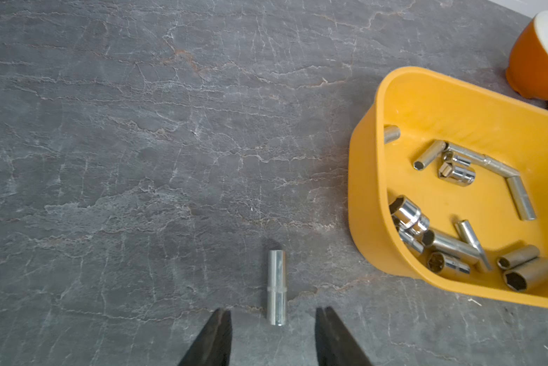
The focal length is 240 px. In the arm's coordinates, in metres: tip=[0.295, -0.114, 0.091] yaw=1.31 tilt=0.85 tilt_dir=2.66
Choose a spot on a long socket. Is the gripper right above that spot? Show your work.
Long socket: at (276, 285)
Going straight down, the gripper lands at: (243, 299)
Gap right in the picture ≈ 0.022 m
Gap up in the picture ≈ 0.009 m
Picture right, in the arm's axes = (cos(yaw), sin(yaw)) = (cos(1.31), sin(1.31)) = (0.258, 0.966)
Picture up, in the arm's axes = (-sin(yaw), cos(yaw)) = (-0.966, 0.258)
Move = gap right · picture right + gap up · picture up = 0.022 · (0.258, 0.966) + 0.009 · (-0.966, 0.258) = (-0.003, 0.024) m
Goal = tip + move = (0.295, -0.114) + (-0.003, 0.024) = (0.292, -0.090) m
Distance to move = √((-0.003)² + 0.024²) = 0.024 m
Lined up (within 0.02 m)? 0.024 ≥ 0.02, so no
